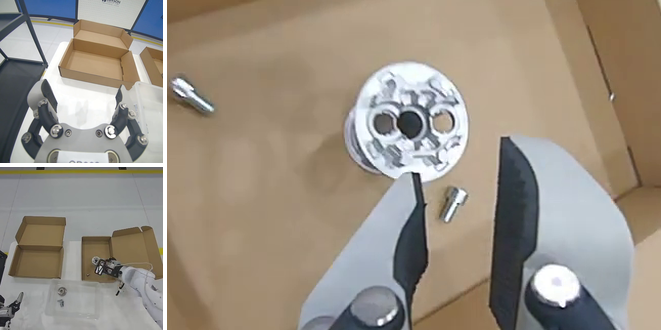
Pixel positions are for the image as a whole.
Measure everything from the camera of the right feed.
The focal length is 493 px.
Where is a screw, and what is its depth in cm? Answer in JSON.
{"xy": [190, 97], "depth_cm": 23.4}
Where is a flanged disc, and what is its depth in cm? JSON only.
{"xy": [404, 123], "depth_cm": 23.9}
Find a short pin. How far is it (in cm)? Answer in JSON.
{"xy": [452, 203], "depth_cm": 30.0}
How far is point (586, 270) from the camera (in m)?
0.093
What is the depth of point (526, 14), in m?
0.330
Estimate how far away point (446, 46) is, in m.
0.304
